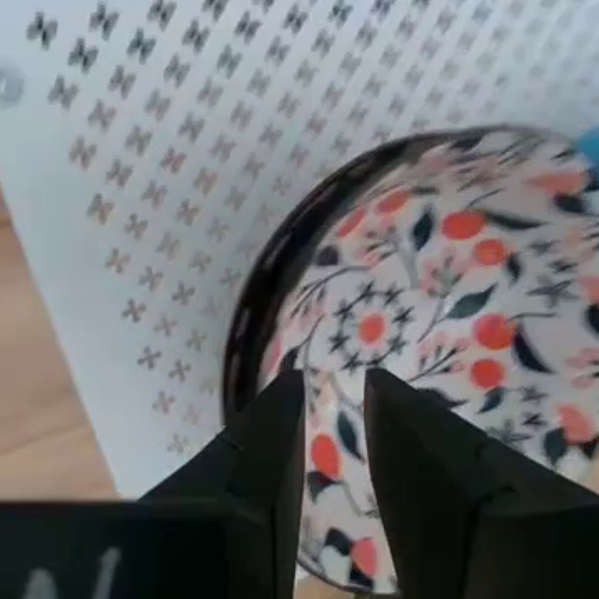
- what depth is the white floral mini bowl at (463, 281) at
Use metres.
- 0.170 metres
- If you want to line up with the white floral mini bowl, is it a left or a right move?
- right
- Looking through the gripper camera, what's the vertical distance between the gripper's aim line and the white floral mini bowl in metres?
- up 0.004 metres
